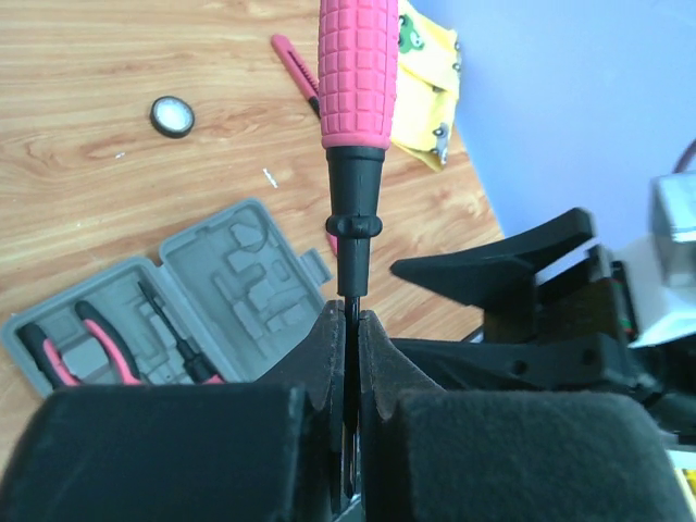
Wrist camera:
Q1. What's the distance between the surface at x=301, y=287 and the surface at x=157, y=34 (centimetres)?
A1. The real-world distance between the surface at x=301, y=287 and the surface at x=157, y=34 is approximately 32.0cm.

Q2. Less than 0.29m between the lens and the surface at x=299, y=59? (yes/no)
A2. no

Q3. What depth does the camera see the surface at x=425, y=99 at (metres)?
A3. The estimated depth of the surface at x=425, y=99 from the camera is 0.683m.

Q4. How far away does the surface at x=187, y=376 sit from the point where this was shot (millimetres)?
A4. The surface at x=187, y=376 has a depth from the camera of 380mm.

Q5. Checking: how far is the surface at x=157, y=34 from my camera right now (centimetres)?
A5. Seen from the camera, the surface at x=157, y=34 lies at a depth of 46.0cm.

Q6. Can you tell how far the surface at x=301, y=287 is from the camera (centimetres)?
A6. The camera is separated from the surface at x=301, y=287 by 47.3cm.

